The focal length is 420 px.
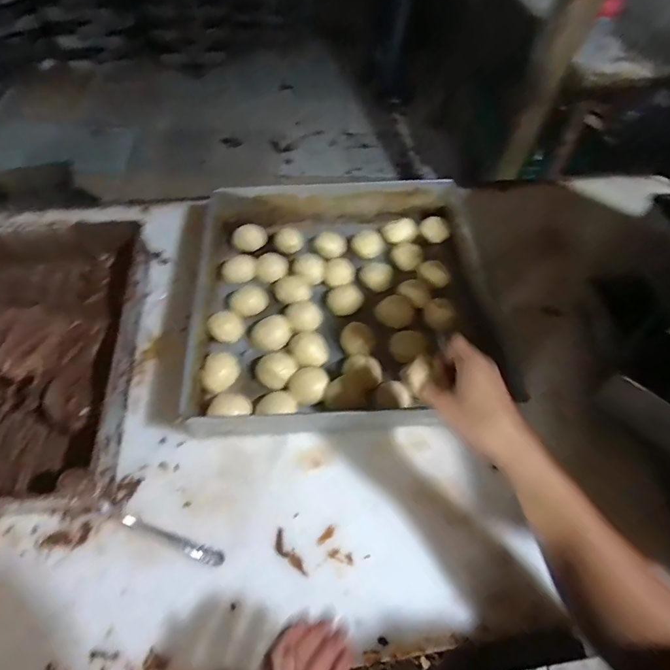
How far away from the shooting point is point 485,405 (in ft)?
1.255

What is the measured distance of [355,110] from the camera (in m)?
2.266

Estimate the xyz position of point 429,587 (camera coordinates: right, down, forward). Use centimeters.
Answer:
(10.0, 26.8, 44.8)

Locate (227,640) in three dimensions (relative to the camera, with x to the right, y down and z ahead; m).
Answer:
(-0.107, 0.303, 0.420)

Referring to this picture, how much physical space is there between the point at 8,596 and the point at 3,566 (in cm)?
3.1

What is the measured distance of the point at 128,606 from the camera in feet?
1.415

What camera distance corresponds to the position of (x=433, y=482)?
0.506 metres

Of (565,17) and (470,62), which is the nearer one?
(565,17)

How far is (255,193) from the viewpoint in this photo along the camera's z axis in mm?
709

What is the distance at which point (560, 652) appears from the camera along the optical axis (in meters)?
0.420

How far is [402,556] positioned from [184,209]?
0.652 meters

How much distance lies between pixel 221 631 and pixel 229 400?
24.7 cm

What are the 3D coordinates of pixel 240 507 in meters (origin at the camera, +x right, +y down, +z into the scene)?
(-0.110, 0.201, 0.493)

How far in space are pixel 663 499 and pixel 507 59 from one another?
144.2 cm

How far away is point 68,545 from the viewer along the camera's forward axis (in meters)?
0.459

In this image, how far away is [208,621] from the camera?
0.429 m

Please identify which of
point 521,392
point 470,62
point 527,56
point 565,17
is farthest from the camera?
point 470,62

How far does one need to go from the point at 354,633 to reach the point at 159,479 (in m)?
0.273

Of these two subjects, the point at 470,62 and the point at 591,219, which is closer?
the point at 591,219

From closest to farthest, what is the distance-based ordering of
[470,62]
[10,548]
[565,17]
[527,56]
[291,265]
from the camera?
[10,548] → [291,265] → [565,17] → [527,56] → [470,62]

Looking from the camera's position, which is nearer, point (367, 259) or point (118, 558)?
point (118, 558)

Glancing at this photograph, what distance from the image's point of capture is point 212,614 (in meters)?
0.434

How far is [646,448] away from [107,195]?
2.156m
